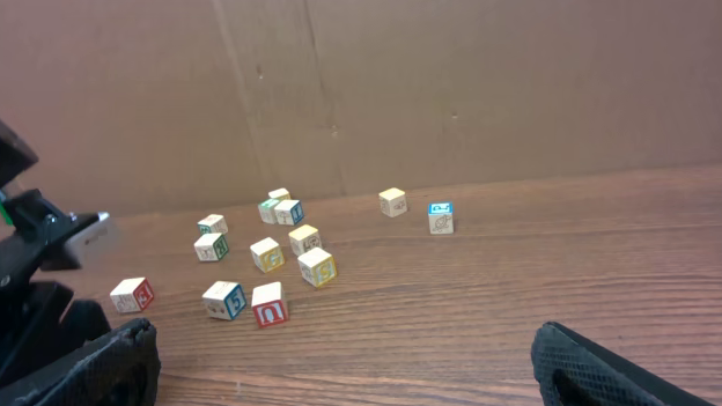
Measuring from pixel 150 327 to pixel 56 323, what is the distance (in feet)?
0.603

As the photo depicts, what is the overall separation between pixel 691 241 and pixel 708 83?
0.251 meters

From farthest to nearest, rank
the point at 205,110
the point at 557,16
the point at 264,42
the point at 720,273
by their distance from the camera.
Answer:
the point at 205,110, the point at 264,42, the point at 557,16, the point at 720,273

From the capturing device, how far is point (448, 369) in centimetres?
30.1

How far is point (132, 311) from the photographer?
44.6 centimetres

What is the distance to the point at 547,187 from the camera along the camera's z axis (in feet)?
1.820

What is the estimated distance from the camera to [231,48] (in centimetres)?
58.2

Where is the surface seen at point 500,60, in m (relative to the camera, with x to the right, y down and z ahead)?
(0.196, -0.200, 0.527)

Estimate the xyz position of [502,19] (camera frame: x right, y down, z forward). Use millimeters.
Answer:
(190, -247, 503)

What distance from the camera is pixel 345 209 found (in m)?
0.606

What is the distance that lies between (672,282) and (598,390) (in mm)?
365

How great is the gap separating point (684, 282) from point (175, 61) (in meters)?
0.723

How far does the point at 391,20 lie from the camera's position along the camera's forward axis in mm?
526

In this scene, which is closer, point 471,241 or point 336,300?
point 336,300

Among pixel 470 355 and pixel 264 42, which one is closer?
pixel 470 355

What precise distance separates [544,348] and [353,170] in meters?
0.561

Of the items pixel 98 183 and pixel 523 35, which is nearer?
pixel 523 35

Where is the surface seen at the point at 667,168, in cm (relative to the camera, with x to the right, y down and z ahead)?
(44.4, -5.0, 54.7)

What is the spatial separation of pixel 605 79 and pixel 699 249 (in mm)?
255

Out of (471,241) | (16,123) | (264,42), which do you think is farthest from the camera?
(16,123)

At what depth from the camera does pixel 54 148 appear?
0.749 metres

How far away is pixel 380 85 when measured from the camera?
1.868 feet

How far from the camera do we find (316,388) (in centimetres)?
30.6
